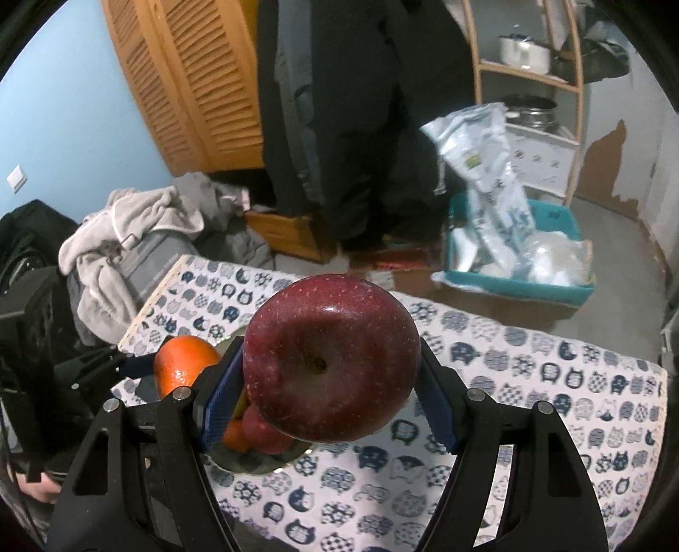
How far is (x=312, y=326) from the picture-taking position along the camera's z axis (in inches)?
3.23

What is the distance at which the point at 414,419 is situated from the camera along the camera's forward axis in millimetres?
283

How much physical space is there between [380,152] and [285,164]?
0.244m

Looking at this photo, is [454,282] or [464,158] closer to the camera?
[464,158]

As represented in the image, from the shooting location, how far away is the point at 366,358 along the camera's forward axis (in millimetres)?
77

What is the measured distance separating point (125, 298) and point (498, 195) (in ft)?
2.881

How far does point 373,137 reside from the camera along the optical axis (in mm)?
457

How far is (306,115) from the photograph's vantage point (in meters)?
0.473

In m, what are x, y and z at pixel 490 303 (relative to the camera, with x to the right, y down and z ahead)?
(0.326, 0.057, 0.453)

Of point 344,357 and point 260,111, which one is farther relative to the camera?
point 260,111

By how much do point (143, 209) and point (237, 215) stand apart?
45.3 cm

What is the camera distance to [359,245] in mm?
901

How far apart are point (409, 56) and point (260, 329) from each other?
0.543 m

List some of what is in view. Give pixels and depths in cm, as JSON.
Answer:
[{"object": "orange", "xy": [183, 361], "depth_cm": 15.4}, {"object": "cat-print tablecloth", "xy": [531, 382], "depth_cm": 26.6}, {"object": "dark red apple", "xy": [331, 361], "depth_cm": 8.0}]

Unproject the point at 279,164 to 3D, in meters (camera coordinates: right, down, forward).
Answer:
(-0.124, -0.280, 0.618)

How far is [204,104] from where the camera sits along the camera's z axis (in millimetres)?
645

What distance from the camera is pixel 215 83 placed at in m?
0.569

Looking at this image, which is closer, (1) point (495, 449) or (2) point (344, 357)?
(1) point (495, 449)
